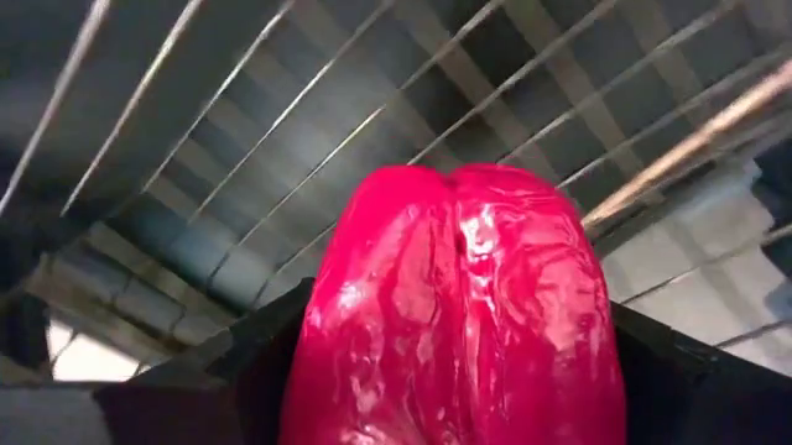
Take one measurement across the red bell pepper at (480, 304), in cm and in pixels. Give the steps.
Real span ≈ 5.3 cm
Endpoints: (307, 304), (609, 304)
Span in the image = 609 - 307 = 302 px
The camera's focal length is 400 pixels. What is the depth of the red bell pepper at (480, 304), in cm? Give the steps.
Distance = focal length × real span / span in the image = 400 × 5.3 / 302 = 7.0 cm
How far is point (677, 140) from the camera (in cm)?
15.5
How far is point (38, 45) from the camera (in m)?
0.162
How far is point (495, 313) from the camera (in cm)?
6.7
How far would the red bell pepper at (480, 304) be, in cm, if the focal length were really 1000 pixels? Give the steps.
Distance = focal length × real span / span in the image = 1000 × 5.3 / 302 = 17.5 cm
